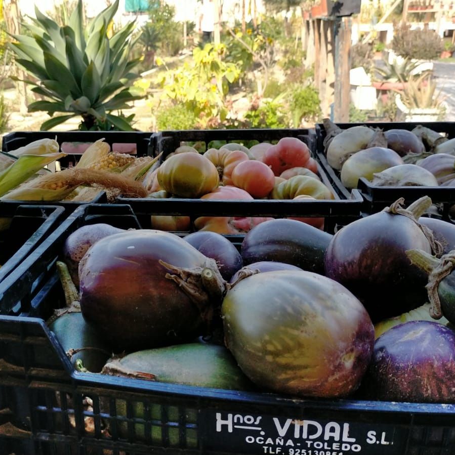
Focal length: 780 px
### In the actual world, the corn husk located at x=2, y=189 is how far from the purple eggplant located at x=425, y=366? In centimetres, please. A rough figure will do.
Roughly 66 cm.

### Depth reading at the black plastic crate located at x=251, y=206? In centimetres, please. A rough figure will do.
Roughly 102 cm.

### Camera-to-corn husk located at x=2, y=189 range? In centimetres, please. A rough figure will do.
Roughly 111 cm.

